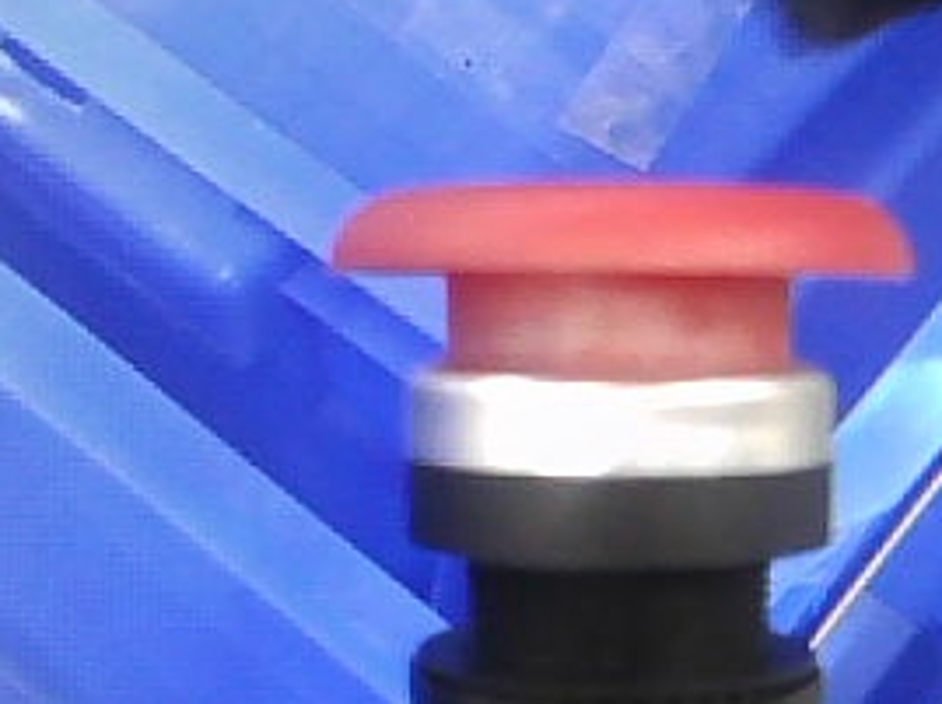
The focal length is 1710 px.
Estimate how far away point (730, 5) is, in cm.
53.6
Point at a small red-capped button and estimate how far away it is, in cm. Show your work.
Pixel: (576, 281)
Edge pixels: (623, 183), (623, 380)
Size in the image = 380 - 183 = 197 px
Actual size ≈ 1.2 cm
Depth = focal length × actual size / size in the image = 1710 × 1.2 / 197 = 10.4 cm
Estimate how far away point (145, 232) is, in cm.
29.8
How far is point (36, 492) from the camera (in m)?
0.286
